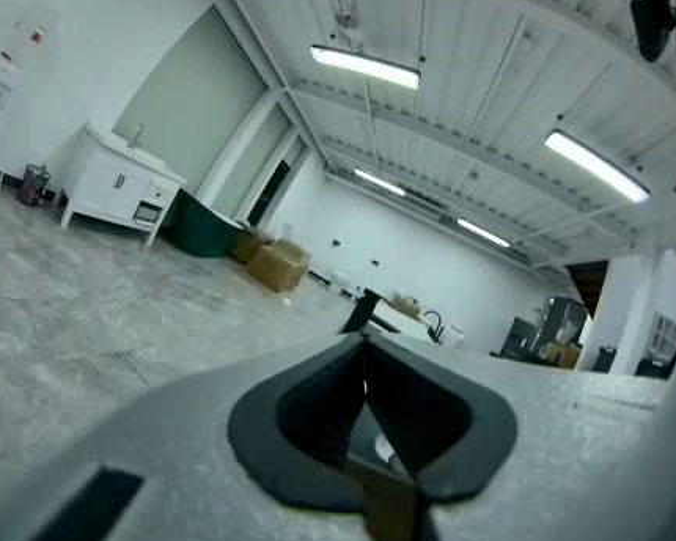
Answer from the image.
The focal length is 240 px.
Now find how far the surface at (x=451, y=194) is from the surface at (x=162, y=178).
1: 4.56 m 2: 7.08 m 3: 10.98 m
1

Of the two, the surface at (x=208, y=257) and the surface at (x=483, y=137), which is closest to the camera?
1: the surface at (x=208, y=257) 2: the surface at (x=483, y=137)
2

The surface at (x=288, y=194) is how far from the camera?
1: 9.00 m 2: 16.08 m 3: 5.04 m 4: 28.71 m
3

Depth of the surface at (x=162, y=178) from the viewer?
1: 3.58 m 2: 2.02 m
2

